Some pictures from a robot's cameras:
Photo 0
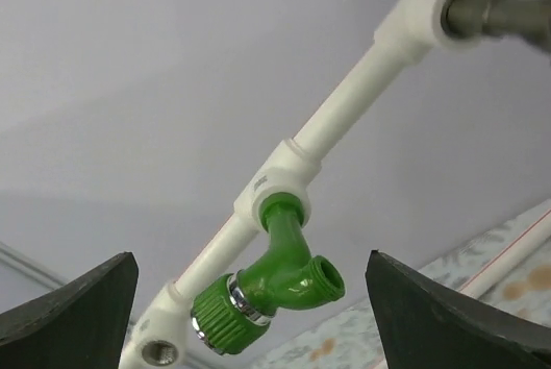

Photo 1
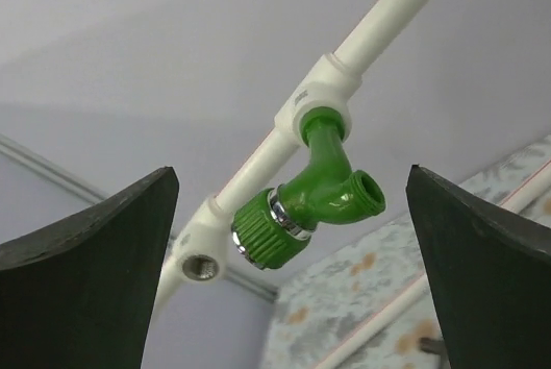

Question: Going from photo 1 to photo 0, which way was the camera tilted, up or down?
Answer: up

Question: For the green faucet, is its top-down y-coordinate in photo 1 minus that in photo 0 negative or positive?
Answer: negative

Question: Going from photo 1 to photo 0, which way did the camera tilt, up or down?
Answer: up

